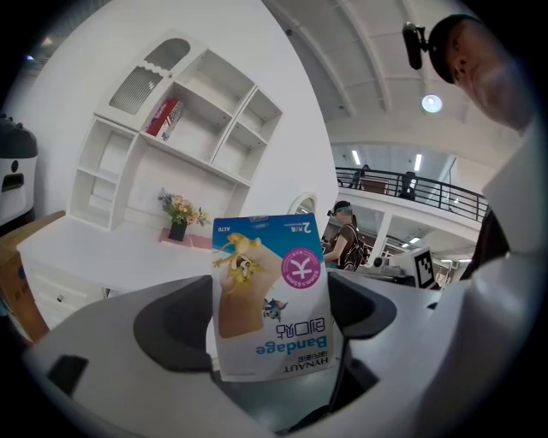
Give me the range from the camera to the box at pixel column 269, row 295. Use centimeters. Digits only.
8.5

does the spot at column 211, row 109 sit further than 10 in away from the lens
Yes.

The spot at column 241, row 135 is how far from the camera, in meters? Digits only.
0.814

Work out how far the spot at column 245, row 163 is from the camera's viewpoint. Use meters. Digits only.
0.969

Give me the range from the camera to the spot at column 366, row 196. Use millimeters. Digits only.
3472

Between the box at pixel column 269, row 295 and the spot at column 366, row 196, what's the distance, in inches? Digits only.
177.9

